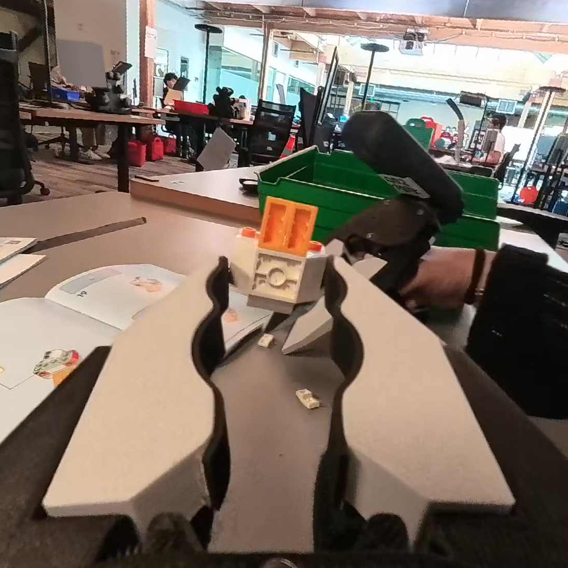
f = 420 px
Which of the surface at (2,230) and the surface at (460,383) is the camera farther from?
The surface at (2,230).
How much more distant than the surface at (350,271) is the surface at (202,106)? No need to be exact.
449 cm.
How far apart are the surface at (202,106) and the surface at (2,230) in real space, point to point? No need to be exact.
455 cm.
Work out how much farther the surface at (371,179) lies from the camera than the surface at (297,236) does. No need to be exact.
53 cm.
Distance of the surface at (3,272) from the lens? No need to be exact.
38 cm.
